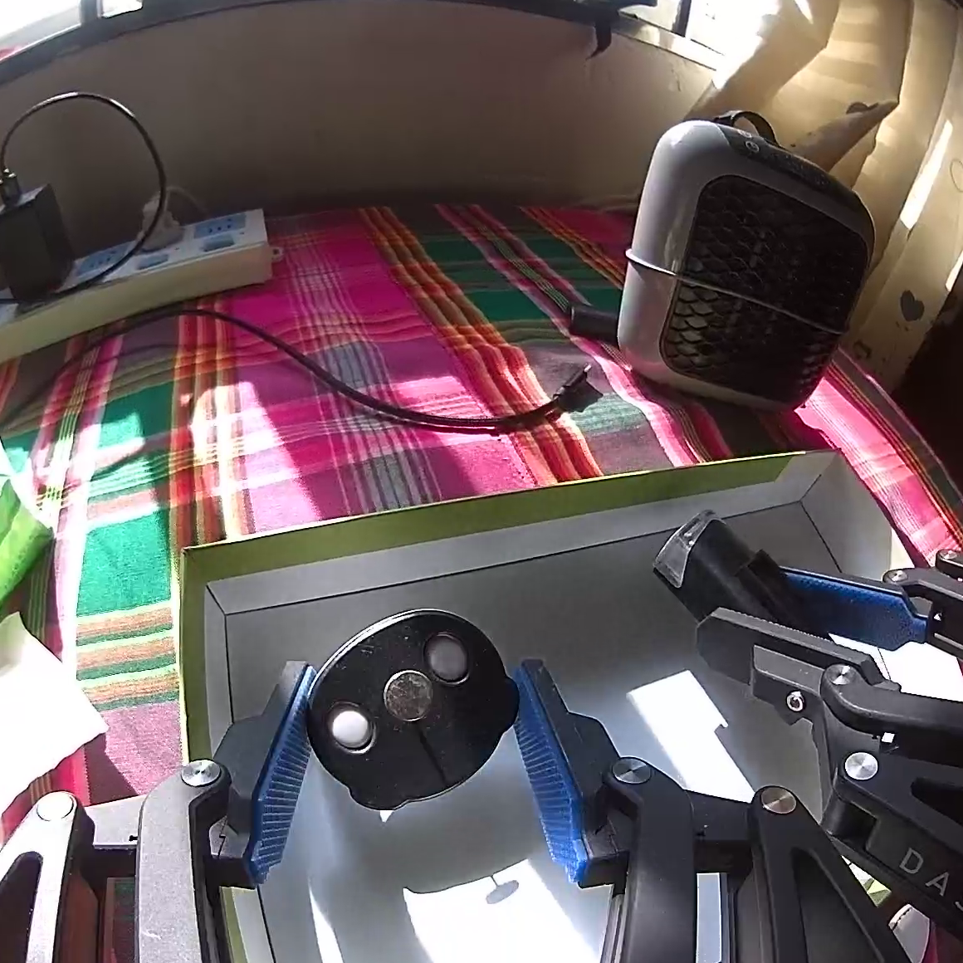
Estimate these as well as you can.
Question: can you tell me if the round black disc is down or up from the grey mini fan in the picture?
Answer: Down

Question: In comparison to the round black disc, how is the black charger placed relative to the camera: closer or farther?
Answer: Farther

Question: If the grey mini fan stays put, which way does the open white box at [329, 593] go to reach it, right or left?
Answer: Right

Question: The power strip is the target. Does the grey mini fan need to go farther from the camera or closer to it to reach it? Answer with one word.
Answer: Farther

Question: Across the image, toward the open white box at [329, 593], which way does the black charger need to go? Left or right?
Answer: Right

Question: Looking at the frame, which way is the power strip from the round black disc, up or down?
Answer: Up

Question: Direction in the image for moving the open white box at [329, 593] to the power strip? Answer up or down.
Answer: Up

